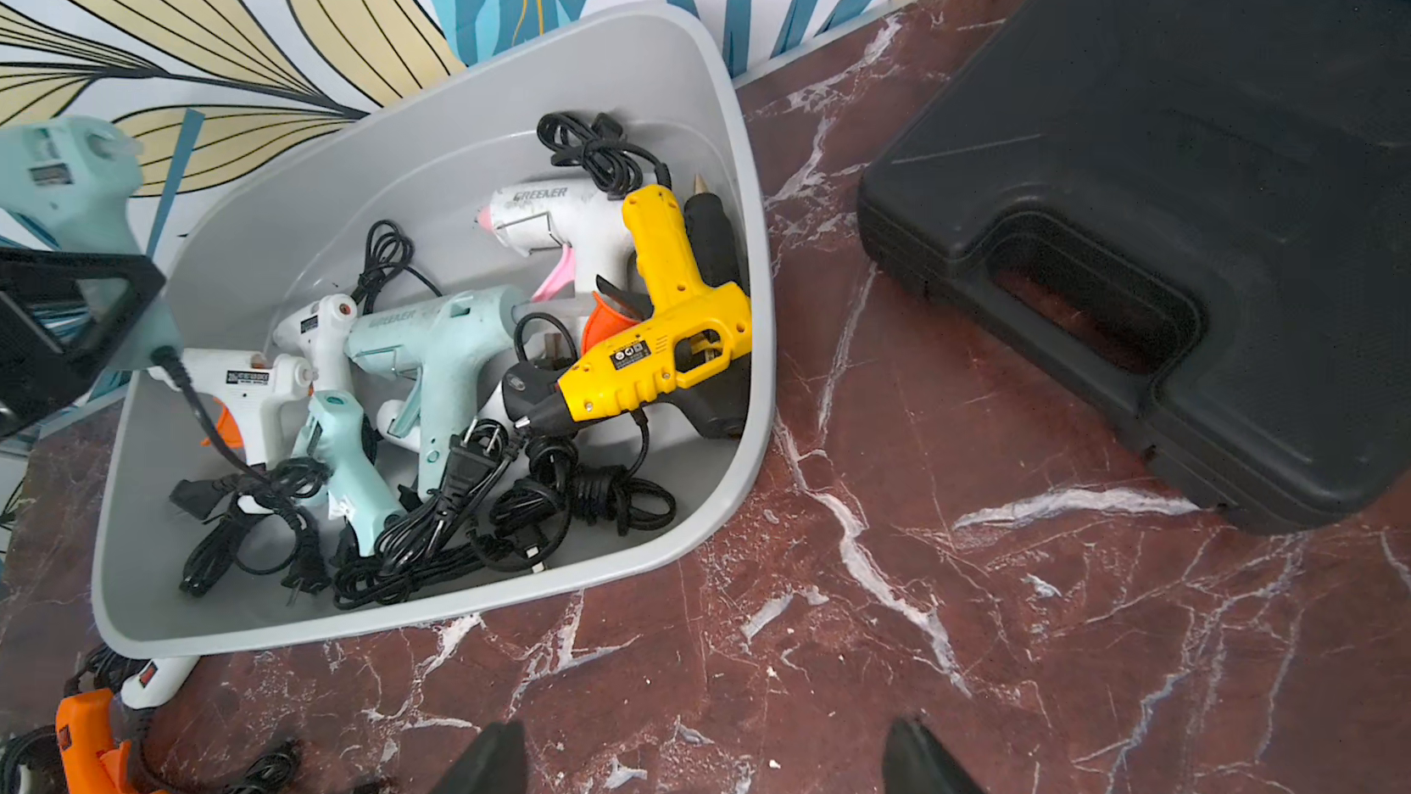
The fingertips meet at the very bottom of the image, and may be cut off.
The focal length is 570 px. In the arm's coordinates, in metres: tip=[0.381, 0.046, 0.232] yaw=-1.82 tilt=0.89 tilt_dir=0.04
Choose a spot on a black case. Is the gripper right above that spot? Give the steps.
Black case: at (1224, 148)
Going straight down, the gripper lands at: (844, 699)
Error right in the image: about 0.180 m
Error up in the image: about 0.202 m
Image right, in the arm's axes = (cos(yaw), sin(yaw)) = (cos(-1.82), sin(-1.82)) = (-0.247, -0.969)
Image up, in the arm's axes = (-sin(yaw), cos(yaw)) = (0.969, -0.247)
Move = error right * image right + error up * image up = 0.180 * (-0.247, -0.969) + 0.202 * (0.969, -0.247) = (0.151, -0.224) m
Goal = tip + move = (0.381, 0.046) + (0.151, -0.224) = (0.532, -0.178) m
Distance to move = sqrt(0.151^2 + (-0.224)^2) = 0.270 m
Lined up (within 0.02 m)? 0.270 >= 0.02, so no
